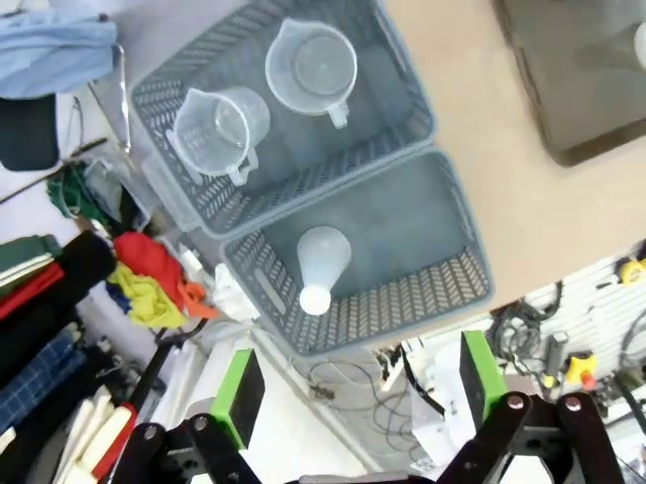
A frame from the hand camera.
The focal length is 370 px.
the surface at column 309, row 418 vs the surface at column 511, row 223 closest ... The surface at column 511, row 223
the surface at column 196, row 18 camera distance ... 1.188 metres
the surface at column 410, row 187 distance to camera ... 0.515 metres
